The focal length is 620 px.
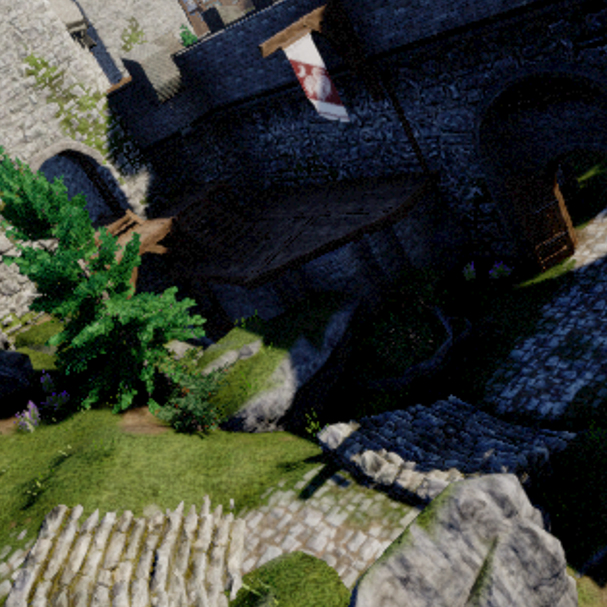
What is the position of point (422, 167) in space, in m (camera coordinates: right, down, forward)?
(4.05, -4.75, 20.72)

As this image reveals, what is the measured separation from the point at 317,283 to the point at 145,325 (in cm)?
612

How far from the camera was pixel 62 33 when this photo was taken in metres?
22.8

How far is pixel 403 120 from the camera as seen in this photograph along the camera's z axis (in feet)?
65.2

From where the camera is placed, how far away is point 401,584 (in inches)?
383

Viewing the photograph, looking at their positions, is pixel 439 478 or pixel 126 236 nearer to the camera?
pixel 439 478

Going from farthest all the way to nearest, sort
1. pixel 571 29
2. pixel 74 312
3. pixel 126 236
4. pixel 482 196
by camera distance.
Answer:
pixel 126 236, pixel 482 196, pixel 74 312, pixel 571 29

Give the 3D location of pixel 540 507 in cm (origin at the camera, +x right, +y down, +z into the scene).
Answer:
(429, 360, 1174)

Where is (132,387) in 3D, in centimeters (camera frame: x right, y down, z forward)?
(-471, 219, 1730)

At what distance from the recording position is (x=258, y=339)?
18.0m

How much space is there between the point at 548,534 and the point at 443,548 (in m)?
2.09

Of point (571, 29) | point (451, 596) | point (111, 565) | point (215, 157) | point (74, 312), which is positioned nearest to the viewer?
point (451, 596)

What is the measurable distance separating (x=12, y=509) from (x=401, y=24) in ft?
51.2

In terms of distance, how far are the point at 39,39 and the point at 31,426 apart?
14.6 m

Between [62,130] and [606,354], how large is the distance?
19978 millimetres

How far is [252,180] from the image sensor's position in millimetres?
27792

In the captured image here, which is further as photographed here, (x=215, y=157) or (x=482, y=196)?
(x=215, y=157)

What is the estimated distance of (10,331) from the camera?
859 inches

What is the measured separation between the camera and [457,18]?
51.3 feet

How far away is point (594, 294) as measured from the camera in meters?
18.0

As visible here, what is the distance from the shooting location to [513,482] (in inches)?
434

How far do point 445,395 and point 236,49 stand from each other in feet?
47.1

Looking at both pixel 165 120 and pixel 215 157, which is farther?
pixel 215 157
